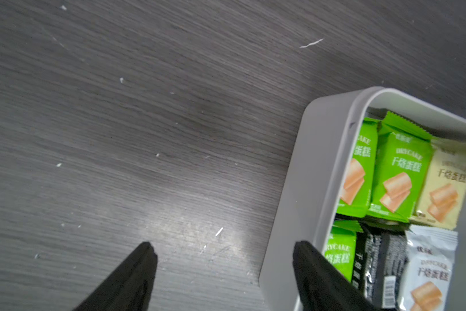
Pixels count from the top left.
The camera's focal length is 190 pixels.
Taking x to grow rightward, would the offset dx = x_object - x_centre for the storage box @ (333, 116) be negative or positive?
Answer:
positive
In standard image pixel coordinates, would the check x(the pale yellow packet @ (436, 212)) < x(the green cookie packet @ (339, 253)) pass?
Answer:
no
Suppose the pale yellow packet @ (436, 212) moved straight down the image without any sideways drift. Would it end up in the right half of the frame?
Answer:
yes
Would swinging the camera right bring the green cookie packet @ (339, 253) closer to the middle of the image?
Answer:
yes
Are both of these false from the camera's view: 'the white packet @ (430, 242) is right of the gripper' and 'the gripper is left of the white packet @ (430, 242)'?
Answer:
no
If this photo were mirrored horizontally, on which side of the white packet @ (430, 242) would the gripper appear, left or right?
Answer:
right
